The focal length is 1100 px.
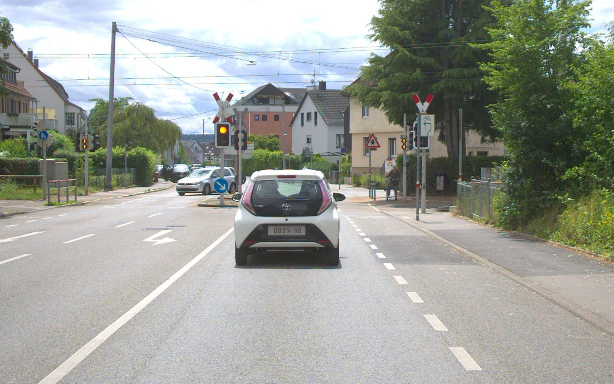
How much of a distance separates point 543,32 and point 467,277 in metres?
10.3

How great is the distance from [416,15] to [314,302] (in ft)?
137

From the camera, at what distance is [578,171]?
80.2ft

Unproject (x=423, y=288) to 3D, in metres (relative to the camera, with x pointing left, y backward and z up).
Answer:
(-1.49, -13.83, -1.26)

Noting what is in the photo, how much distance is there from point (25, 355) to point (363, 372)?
9.05 ft

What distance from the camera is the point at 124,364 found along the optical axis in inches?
330

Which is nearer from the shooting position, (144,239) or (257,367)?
(257,367)

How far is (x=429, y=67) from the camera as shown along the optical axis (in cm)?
5165

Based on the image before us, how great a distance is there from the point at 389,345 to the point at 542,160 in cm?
1644

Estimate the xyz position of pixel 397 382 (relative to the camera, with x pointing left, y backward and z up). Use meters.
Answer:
(-0.66, -7.87, -1.38)

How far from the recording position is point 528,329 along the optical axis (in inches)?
412

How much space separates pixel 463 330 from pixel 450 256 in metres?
8.62

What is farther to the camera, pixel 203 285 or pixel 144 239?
pixel 144 239

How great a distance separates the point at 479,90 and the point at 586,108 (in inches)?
1059

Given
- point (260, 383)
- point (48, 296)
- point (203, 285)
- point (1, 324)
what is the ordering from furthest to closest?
point (203, 285)
point (48, 296)
point (1, 324)
point (260, 383)

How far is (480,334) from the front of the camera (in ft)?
33.2

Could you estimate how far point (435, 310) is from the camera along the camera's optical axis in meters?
11.7

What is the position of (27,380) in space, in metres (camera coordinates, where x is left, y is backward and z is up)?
(1.97, -7.77, -1.35)

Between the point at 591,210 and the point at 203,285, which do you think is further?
the point at 591,210

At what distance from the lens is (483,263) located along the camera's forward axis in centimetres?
1752

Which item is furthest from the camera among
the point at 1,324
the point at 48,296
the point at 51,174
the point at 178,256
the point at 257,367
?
the point at 51,174

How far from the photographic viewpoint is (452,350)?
364 inches

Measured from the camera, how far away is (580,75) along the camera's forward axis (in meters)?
23.4
